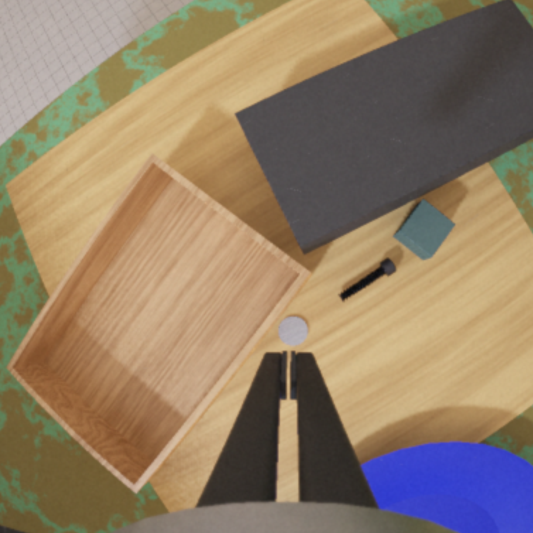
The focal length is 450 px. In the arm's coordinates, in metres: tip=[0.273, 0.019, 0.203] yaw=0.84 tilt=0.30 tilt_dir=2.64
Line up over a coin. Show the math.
Coin: pixel (293, 331)
Spot straight below the gripper: (305, 324)
Offset right in the picture ≈ -0.009 m
Offset up in the picture ≈ -0.005 m
Picture right, in the arm's axes = (cos(yaw), sin(yaw)) = (cos(0.84), sin(0.84)) = (0.667, 0.745)
Picture up, in the arm's axes = (-sin(yaw), cos(yaw)) = (-0.745, 0.667)
Move = offset right × picture right + offset up × picture up = -0.009 × (0.667, 0.745) + (-0.005) × (-0.745, 0.667) = (-0.002, -0.010) m
Target = tip + move = (0.273, 0.019) + (-0.002, -0.010) = (0.271, 0.009) m
Distance to move = √((-0.002)² + (-0.010)²) = 0.010 m
Lined up before moving (within 0.02 m)? 0.010 < 0.02, so yes
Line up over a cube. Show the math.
Cube: pixel (424, 229)
Spot straight below the gripper: (305, 324)
Offset right in the picture ≈ 0.084 m
Offset up in the picture ≈ 0.064 m
Picture right, in the arm's axes = (cos(yaw), sin(yaw)) = (cos(0.84), sin(0.84)) = (0.667, 0.745)
Picture up, in the arm's axes = (-sin(yaw), cos(yaw)) = (-0.745, 0.667)
Move = offset right × picture right + offset up × picture up = 0.084 × (0.667, 0.745) + 0.064 × (-0.745, 0.667) = (0.008, 0.105) m
Target = tip + move = (0.273, 0.019) + (0.008, 0.105) = (0.281, 0.124) m
Distance to move = √(0.008² + 0.105²) = 0.105 m
Lined up before moving (within 0.02 m)? 0.105 ≥ 0.02, so no
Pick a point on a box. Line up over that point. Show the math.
Box: pixel (405, 120)
Spot straight below the gripper: (305, 324)
Offset right in the picture ≈ 0.067 m
Offset up in the picture ≈ 0.132 m
Picture right, in the arm's axes = (cos(yaw), sin(yaw)) = (cos(0.84), sin(0.84)) = (0.667, 0.745)
Picture up, in the arm's axes = (-sin(yaw), cos(yaw)) = (-0.745, 0.667)
Move = offset right × picture right + offset up × picture up = 0.067 × (0.667, 0.745) + 0.132 × (-0.745, 0.667) = (-0.054, 0.138) m
Target = tip + move = (0.273, 0.019) + (-0.054, 0.138) = (0.219, 0.157) m
Distance to move = √((-0.054)² + 0.138²) = 0.148 m
Lined up before moving (within 0.02 m)? 0.148 ≥ 0.02, so no
